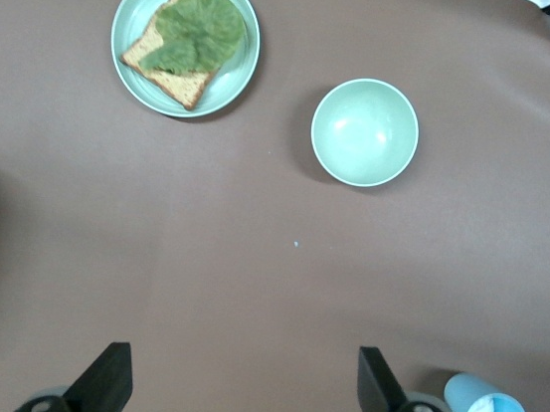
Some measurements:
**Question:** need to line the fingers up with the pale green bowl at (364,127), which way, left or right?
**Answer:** Right for the pale green bowl at (364,127).

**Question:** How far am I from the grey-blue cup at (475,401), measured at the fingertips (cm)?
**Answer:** About 43.3 cm.

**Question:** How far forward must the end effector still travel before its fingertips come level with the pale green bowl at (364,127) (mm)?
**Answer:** About 374 mm, forward only.

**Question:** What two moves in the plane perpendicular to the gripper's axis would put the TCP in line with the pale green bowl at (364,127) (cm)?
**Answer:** Shift 13.8 cm to the right and 15.7 cm up.

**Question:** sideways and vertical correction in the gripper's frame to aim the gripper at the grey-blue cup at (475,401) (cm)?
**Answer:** To center the grey-blue cup at (475,401) on the tool axis, the gripper moves 26.3 cm to the right and 18.5 cm down.

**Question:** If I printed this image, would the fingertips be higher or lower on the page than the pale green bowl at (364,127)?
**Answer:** In the image, the fingertips appear lower than the pale green bowl at (364,127).

